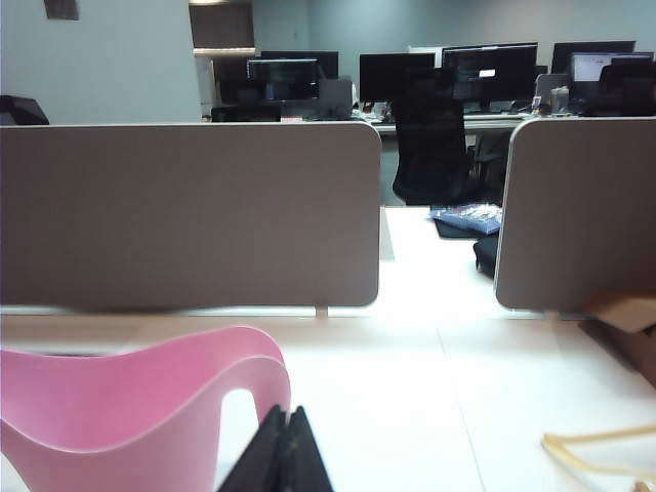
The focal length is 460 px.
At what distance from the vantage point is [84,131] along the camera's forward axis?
0.730 meters

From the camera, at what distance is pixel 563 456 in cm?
53.3

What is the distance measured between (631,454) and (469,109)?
4.037 meters

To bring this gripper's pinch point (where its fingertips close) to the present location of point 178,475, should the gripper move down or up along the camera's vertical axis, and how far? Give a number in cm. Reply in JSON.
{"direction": "down", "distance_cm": 13.9}

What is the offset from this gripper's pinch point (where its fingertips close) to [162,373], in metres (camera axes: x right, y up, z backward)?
(-0.145, -0.079, -0.324)

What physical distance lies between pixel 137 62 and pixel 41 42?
48.3 cm

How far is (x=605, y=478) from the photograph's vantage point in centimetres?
50.5

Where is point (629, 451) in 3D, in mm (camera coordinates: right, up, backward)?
(342, -240, -539)

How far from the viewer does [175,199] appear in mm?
764

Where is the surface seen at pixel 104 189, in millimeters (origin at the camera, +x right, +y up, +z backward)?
(-374, 90, -763)

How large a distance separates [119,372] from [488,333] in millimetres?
584

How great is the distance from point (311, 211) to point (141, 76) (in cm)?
235.5

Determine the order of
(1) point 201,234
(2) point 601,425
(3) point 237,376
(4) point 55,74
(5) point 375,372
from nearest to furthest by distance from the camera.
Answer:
(3) point 237,376 < (2) point 601,425 < (5) point 375,372 < (1) point 201,234 < (4) point 55,74

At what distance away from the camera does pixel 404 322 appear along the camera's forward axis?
0.823 m

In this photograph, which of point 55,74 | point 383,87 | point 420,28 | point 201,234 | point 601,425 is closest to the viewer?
point 601,425

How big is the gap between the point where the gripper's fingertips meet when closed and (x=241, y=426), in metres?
0.538

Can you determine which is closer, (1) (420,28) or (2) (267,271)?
(2) (267,271)

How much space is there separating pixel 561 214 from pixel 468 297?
0.809 feet

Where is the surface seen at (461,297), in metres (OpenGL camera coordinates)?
(0.249, -0.104, -0.909)

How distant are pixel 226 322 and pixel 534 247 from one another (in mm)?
543

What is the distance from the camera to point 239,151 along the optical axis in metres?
0.728

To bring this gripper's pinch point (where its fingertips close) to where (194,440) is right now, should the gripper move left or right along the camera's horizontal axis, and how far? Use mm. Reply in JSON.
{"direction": "left", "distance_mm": 97}

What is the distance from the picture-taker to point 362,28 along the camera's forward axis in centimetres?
484.4

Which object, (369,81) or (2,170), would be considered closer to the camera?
(2,170)

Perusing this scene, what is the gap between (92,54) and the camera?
2467 millimetres

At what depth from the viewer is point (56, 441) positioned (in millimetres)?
369
